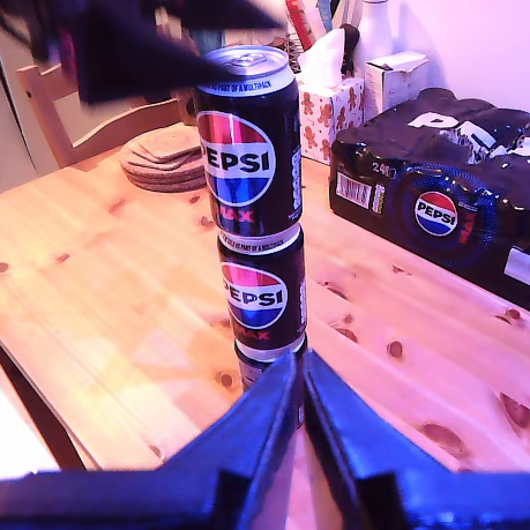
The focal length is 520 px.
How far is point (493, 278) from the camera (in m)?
0.621
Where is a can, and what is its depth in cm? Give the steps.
Location: (248, 114)
Endpoints: (244, 47), (255, 236)
Apparent span = √((255 - 244)² + (236 - 47)²) = 189 px
Actual span ≈ 11.5 cm
Distance = focal length · actual span / apparent span = 520 · 11.5 / 189 = 31.6 cm
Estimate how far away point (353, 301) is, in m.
0.634
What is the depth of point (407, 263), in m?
0.684
